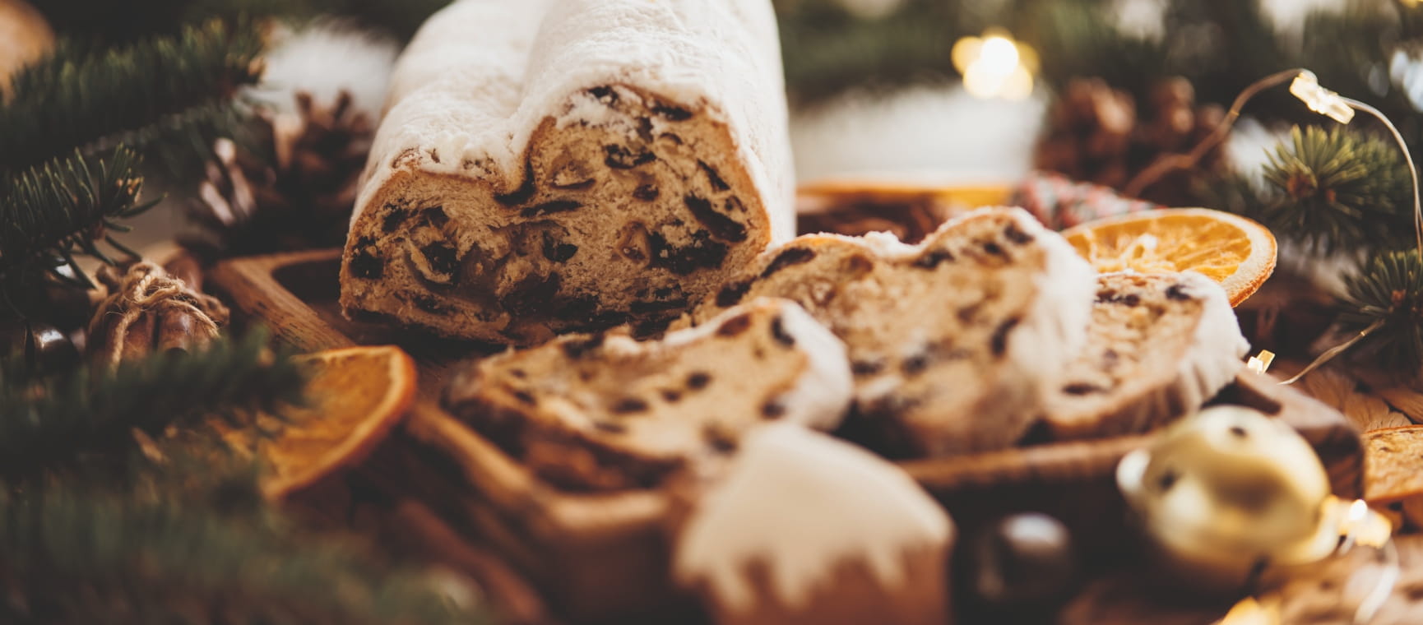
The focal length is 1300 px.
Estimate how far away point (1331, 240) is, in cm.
42.5
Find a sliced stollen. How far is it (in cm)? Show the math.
Position in the image: (653, 396)
Edge pixels: (454, 413), (847, 365)
Size in pixels = √((847 - 454)² + (413 - 365)²) = 396 px
Physical size ≈ 9.1 cm
Depth = focal length × physical size / size in pixels = 1300 × 9.1 / 396 = 29.9 cm
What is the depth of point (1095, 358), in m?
0.320
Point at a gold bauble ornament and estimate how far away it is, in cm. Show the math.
Position in the image: (1231, 497)
Edge pixels: (1117, 471), (1342, 520)
Size in pixels = √((1342 - 1117)² + (520 - 471)²) = 230 px
Physical size ≈ 4.9 cm
Depth = focal length × physical size / size in pixels = 1300 × 4.9 / 230 = 27.7 cm
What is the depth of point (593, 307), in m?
0.394
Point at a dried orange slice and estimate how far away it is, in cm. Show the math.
Position in the image: (1181, 247)
Edge pixels: (1063, 233), (1274, 256)
Size in pixels = √((1274 - 1063)² + (256 - 233)²) = 212 px
Physical size ≈ 6.6 cm
Depth = focal length × physical size / size in pixels = 1300 × 6.6 / 212 = 40.5 cm
